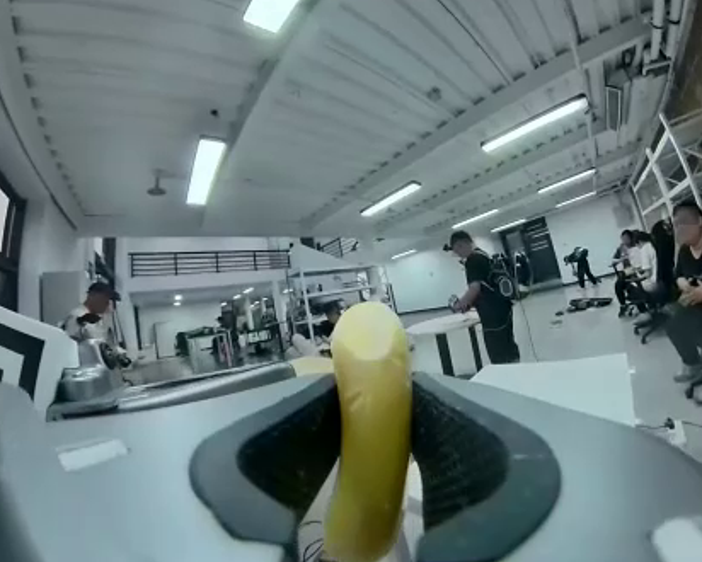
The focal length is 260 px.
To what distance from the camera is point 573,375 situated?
65.2cm

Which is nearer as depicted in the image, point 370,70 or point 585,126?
point 370,70

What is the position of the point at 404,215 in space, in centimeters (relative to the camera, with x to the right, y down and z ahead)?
(92.7, -114.1, 428.9)

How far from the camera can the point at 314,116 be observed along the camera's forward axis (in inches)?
76.26

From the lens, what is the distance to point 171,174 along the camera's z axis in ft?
7.455

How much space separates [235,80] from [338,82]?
73.6 cm

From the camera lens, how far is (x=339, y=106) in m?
1.851

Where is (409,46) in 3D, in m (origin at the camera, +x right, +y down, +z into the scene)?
(0.362, -1.592, 1.300)

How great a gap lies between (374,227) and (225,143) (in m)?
3.092

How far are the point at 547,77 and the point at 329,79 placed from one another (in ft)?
6.026

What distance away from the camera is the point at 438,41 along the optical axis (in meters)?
1.254

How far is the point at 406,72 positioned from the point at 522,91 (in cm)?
108.2

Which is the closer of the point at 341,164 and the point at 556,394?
the point at 556,394

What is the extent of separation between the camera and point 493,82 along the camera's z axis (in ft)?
5.434

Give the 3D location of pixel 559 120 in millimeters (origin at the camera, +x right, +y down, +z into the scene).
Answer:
(2570, -1967, 2188)

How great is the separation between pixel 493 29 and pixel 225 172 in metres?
2.563

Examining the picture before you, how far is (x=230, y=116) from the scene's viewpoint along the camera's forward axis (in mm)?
1728

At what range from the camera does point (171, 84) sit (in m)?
1.258

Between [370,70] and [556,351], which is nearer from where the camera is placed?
[370,70]

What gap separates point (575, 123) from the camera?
7.338 ft

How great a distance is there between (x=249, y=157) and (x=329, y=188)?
4.257 feet

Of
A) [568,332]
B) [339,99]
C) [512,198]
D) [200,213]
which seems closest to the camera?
[339,99]

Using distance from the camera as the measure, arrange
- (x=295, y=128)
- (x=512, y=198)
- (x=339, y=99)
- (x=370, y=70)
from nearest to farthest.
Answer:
(x=370, y=70) → (x=339, y=99) → (x=295, y=128) → (x=512, y=198)
